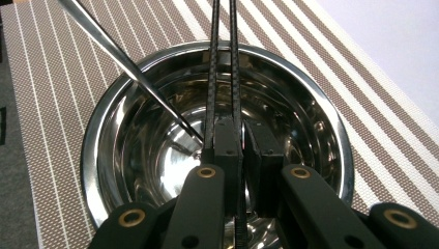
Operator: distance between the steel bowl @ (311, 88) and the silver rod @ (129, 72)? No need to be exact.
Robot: 11 centimetres.
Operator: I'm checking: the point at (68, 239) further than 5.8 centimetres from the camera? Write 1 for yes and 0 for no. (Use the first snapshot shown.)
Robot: 1
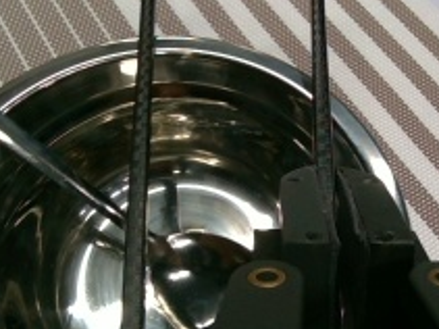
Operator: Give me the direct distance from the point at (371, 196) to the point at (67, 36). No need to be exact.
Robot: 19 centimetres.
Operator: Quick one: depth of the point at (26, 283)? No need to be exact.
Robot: 15 centimetres.
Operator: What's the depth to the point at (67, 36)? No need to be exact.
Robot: 23 centimetres.
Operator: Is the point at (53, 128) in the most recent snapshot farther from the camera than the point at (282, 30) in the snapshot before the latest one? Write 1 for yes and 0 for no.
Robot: 0
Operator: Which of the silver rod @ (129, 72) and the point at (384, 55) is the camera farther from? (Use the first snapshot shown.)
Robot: The point at (384, 55).
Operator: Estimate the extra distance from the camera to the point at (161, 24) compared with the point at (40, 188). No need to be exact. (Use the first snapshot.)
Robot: 7 centimetres.
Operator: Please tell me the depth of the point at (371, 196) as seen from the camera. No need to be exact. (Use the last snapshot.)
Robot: 9 centimetres.
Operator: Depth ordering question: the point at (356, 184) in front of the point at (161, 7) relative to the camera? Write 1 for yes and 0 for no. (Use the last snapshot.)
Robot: 1
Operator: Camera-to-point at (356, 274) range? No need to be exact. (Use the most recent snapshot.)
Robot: 8 centimetres.
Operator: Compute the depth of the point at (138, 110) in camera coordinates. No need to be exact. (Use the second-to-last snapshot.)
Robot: 13 centimetres.
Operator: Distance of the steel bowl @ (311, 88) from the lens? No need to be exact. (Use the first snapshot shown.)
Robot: 14 centimetres.
